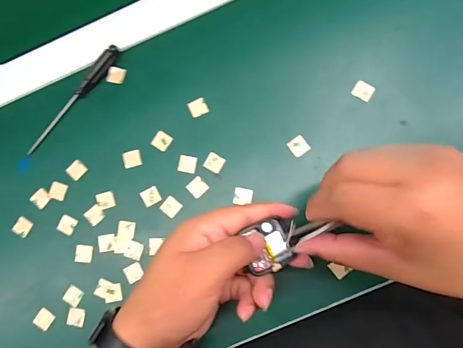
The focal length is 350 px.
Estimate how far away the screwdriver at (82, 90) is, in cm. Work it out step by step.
Edges: (113, 44), (31, 154)
Physical span across the view ≈ 13.3 cm
Apparent span = √((113 - 31)² + (154 - 44)²) = 137 px
Depth = focal length · physical span / apparent span = 350 · 13.3 / 137 = 34.0 cm
